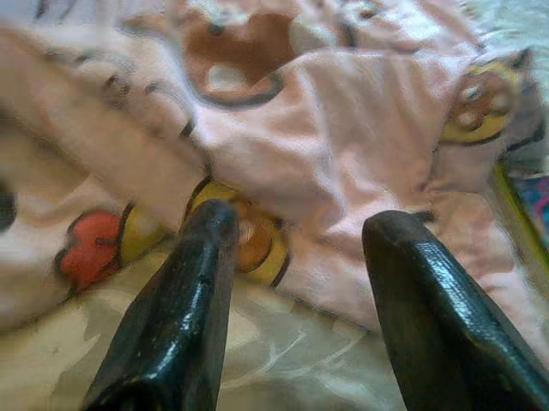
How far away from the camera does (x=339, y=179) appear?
26.6 cm

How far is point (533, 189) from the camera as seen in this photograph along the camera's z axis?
12.90 inches

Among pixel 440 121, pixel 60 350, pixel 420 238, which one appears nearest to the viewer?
pixel 420 238

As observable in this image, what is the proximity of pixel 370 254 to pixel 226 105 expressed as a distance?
19.2 cm

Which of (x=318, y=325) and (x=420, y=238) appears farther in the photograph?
(x=318, y=325)

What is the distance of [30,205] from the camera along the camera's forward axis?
203mm

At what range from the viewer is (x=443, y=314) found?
0.202 feet

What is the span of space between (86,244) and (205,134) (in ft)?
0.315

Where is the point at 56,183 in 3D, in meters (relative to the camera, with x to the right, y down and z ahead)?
(-0.136, -0.014, 0.212)

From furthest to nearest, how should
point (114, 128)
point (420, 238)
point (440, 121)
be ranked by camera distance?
point (440, 121) > point (114, 128) > point (420, 238)

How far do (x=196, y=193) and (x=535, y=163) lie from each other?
34.5 centimetres

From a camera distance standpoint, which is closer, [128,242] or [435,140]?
[128,242]

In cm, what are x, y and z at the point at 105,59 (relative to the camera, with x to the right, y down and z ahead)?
(-11.1, -9.6, 22.2)

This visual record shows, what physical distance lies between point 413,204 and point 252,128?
0.462ft

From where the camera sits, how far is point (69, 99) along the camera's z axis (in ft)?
0.703

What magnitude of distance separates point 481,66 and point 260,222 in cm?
21.9

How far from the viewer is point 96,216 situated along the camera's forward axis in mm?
208

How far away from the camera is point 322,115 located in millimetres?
275

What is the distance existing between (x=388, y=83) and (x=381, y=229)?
0.799 feet

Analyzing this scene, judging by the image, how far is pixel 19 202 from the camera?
202 mm

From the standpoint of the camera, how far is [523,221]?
29.4cm

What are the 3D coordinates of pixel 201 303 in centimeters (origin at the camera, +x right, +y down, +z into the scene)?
(-1.4, 1.7, 6.1)

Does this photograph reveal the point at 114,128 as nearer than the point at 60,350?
No
